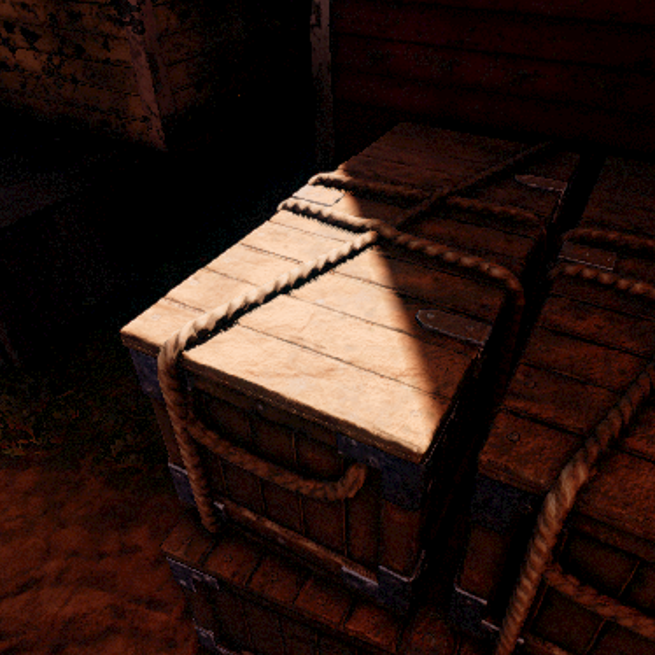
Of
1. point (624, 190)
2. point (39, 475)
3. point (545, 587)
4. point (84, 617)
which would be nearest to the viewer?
point (545, 587)

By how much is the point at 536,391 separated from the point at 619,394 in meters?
0.21

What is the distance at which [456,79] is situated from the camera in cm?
334

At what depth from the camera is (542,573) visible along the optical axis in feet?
4.47

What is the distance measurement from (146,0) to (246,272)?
331 centimetres

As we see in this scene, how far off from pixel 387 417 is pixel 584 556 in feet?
1.95

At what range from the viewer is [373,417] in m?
1.40

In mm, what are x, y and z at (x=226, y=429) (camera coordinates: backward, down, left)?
(-1812, 320, 310)

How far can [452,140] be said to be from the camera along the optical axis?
111 inches

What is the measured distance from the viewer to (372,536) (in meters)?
1.74

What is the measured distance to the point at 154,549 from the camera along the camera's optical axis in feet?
10.3

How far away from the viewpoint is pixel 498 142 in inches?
109

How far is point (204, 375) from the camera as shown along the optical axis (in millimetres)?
1605

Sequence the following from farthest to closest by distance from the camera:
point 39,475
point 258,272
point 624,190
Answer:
1. point 39,475
2. point 624,190
3. point 258,272

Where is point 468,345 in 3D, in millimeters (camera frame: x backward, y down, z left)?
(-1589, 51, -411)

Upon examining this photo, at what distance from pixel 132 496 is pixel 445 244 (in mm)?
2444

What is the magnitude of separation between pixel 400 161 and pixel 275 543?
1.74 meters

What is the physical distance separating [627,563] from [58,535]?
2953 mm

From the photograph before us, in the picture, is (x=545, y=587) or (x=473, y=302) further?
(x=473, y=302)

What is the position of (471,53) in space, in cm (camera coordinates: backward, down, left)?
(-322, -163, -87)

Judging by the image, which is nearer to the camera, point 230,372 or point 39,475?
point 230,372

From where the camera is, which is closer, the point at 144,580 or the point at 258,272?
the point at 258,272

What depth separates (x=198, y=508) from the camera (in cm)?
206
